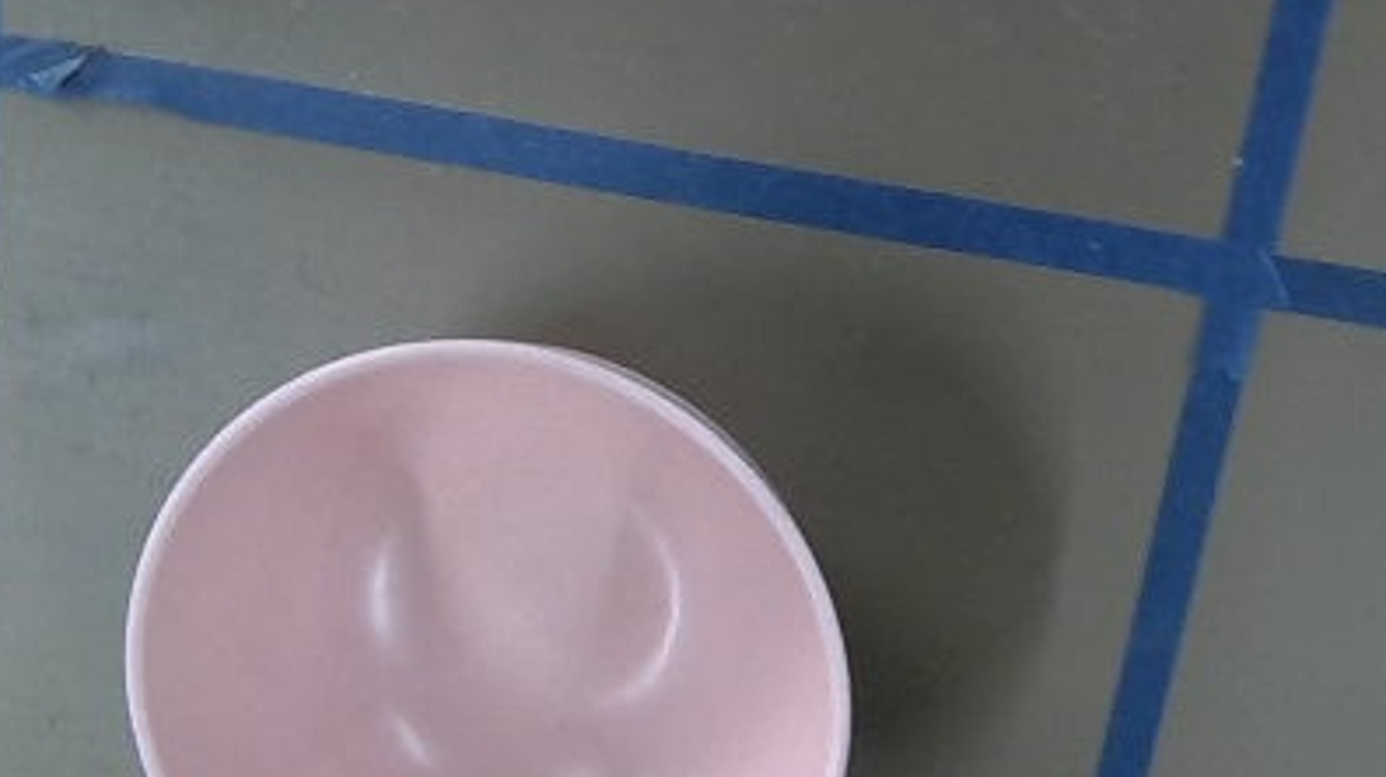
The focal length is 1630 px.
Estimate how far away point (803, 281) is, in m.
0.295
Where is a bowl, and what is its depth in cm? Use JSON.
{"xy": [491, 694], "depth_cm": 31.7}
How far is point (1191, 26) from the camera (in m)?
0.278
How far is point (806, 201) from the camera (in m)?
0.291
